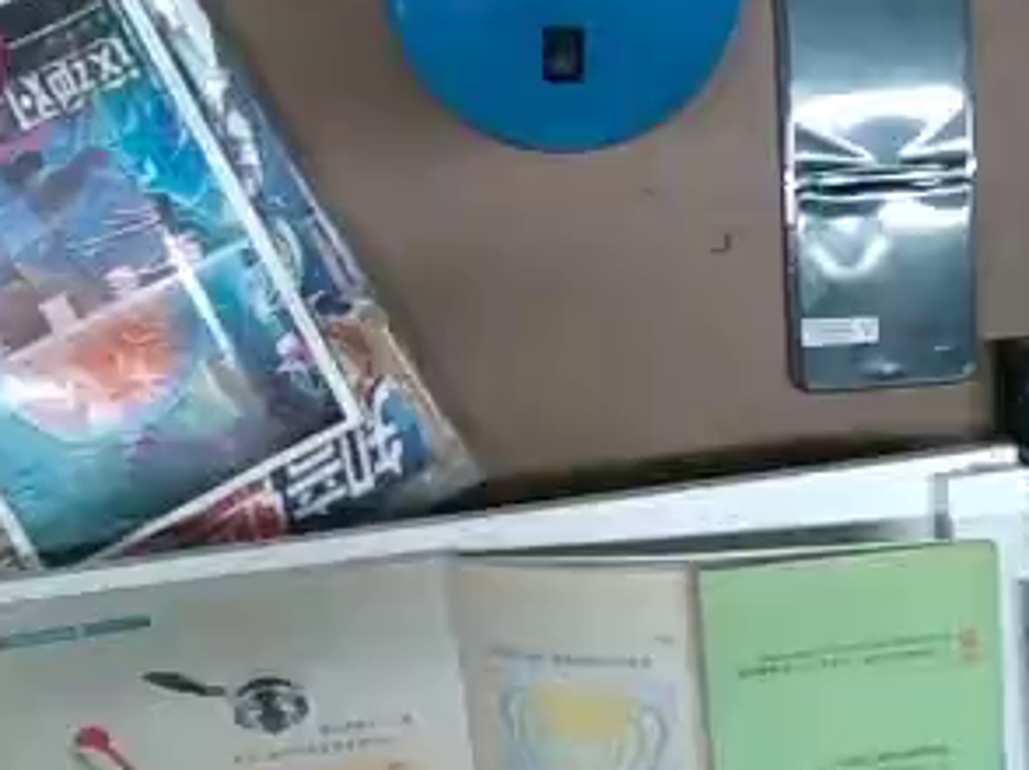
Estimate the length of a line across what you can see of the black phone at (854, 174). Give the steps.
Physical span ≈ 7.7 cm
Edges: (781, 177), (974, 171)
Span in pixels = √((974 − 781)² + (177 − 171)²) = 193 px
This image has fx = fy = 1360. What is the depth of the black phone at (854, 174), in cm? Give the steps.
Distance from the camera = focal length × physical span / span in pixels = 1360 × 7.7 / 193 = 54.3 cm
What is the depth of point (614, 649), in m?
0.403
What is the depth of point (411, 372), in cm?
54.5
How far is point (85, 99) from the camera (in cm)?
51.2
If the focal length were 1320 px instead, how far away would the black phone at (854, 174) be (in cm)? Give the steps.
Distance from the camera = focal length × physical span / span in pixels = 1320 × 7.7 / 193 = 52.7 cm
